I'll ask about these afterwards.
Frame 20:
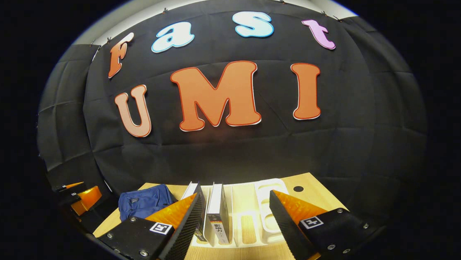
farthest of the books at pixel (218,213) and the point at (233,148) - the point at (233,148)
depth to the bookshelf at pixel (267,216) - 29.6cm
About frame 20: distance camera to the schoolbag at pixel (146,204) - 42.7cm
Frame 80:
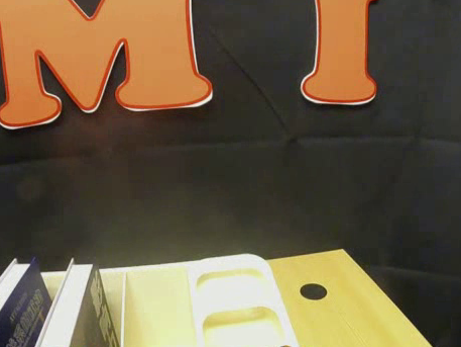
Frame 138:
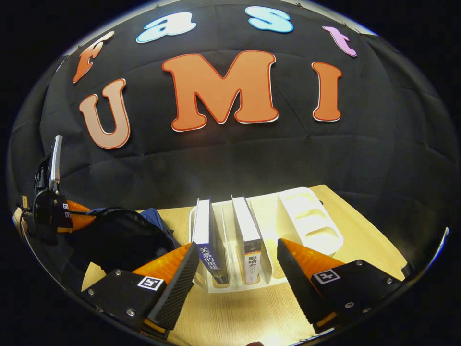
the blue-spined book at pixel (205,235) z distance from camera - 24.6cm
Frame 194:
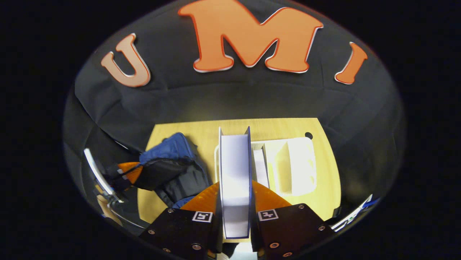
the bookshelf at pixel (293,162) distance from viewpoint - 34.7cm
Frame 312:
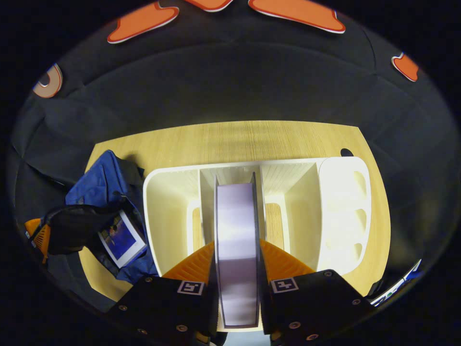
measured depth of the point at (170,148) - 43.3cm
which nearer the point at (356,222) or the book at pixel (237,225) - the book at pixel (237,225)
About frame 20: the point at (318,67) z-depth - 49.2cm
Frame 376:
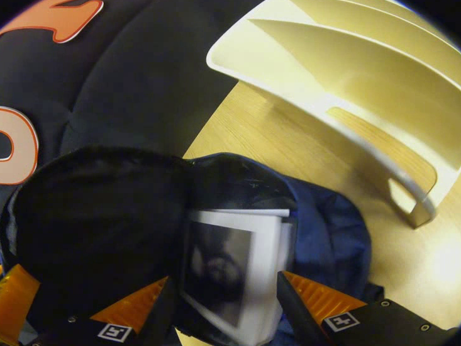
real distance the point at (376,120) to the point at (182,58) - 38.3cm
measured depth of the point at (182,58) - 36.0cm
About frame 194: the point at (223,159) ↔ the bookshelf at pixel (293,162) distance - 33.3cm
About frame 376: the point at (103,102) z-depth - 29.8cm
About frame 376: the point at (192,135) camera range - 47.4cm
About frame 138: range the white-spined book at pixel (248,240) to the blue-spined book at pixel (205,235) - 7.6cm
